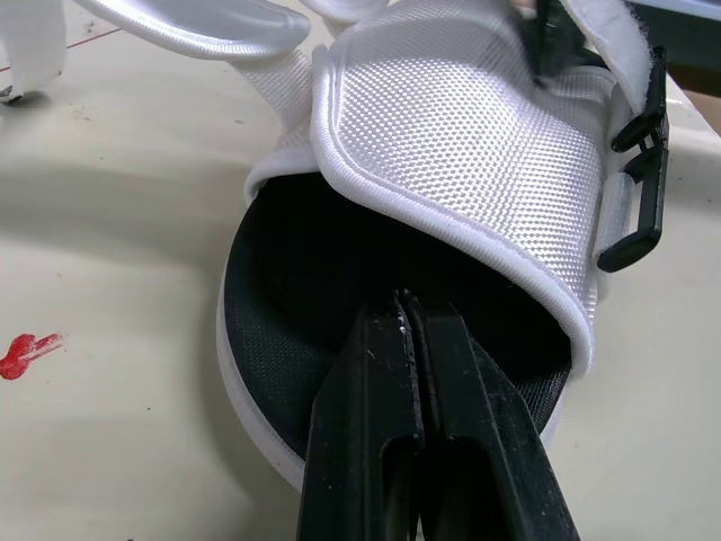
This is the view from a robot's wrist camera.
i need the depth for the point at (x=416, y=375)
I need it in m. It's 0.063 meters away.
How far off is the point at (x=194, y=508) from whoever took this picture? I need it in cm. The camera is 8.2 centimeters from the point at (x=194, y=508).
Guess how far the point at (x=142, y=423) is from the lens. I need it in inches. About 3.6 inches.
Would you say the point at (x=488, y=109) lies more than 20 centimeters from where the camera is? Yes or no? no
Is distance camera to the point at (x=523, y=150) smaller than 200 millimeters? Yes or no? yes
